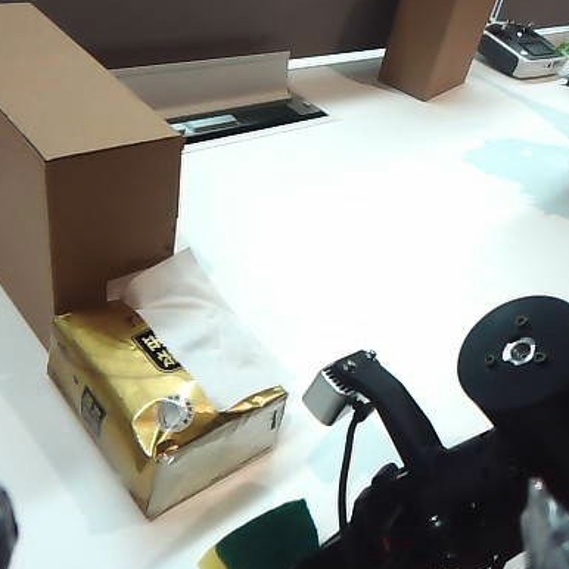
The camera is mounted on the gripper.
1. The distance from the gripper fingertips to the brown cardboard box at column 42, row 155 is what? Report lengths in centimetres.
34.1 centimetres
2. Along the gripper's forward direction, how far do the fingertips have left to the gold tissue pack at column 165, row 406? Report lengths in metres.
0.238 metres
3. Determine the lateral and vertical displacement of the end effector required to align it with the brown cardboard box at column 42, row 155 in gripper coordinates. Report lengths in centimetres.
left: 16.0 centimetres and down: 6.2 centimetres
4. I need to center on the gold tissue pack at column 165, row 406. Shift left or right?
left
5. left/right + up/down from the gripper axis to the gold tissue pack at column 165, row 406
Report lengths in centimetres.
left: 9.3 centimetres and down: 19.9 centimetres
